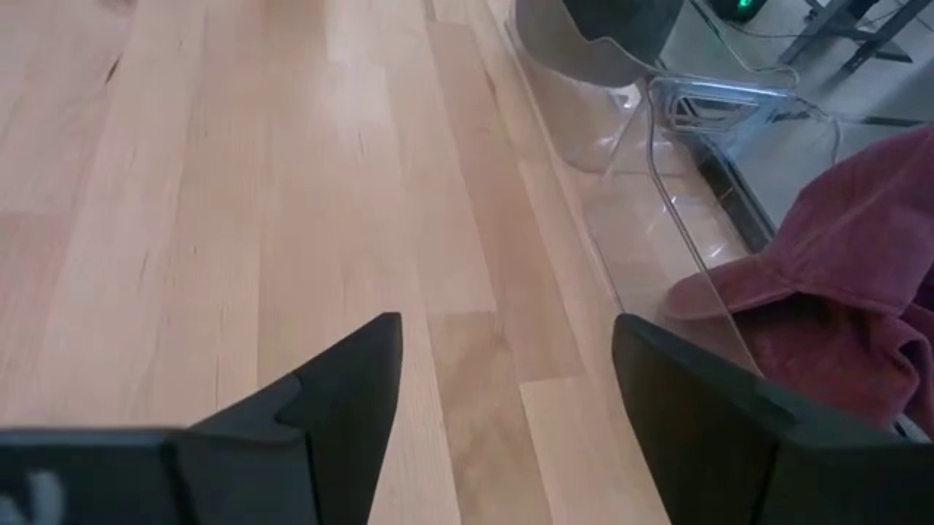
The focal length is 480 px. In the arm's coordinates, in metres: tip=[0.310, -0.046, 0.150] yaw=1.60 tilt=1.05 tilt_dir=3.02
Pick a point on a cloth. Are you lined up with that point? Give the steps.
Cloth: at (809, 318)
Going straight down, the gripper lands at: (398, 501)
Offset right in the image: about 0.161 m
Offset up in the image: about 0.059 m
Image right, in the arm's axes = (cos(yaw), sin(yaw)) = (cos(1.60), sin(1.60)) = (-0.029, 1.000)
Image up, in the arm's axes = (-sin(yaw), cos(yaw)) = (-1.000, -0.029)
Move = offset right * image right + offset up * image up = 0.161 * (-0.029, 1.000) + 0.059 * (-1.000, -0.029) = (-0.064, 0.159) m
New position = tip + move = (0.310, -0.046) + (-0.064, 0.159) = (0.246, 0.113) m
Distance to move = sqrt((-0.064)^2 + 0.159^2) = 0.171 m
Lined up (within 0.02 m)? 0.171 >= 0.02, so no
